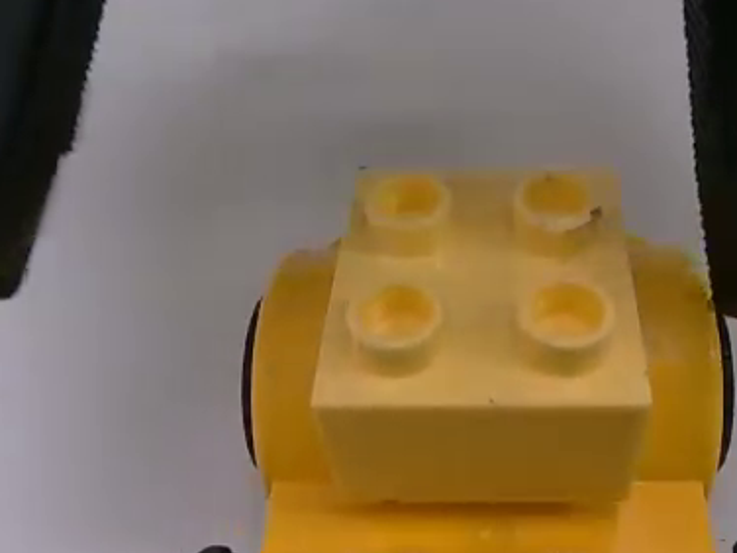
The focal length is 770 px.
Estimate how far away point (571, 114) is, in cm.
16.6
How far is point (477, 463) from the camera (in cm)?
8.0
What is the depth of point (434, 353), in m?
0.076
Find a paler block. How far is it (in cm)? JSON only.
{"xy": [481, 448], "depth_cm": 7.8}
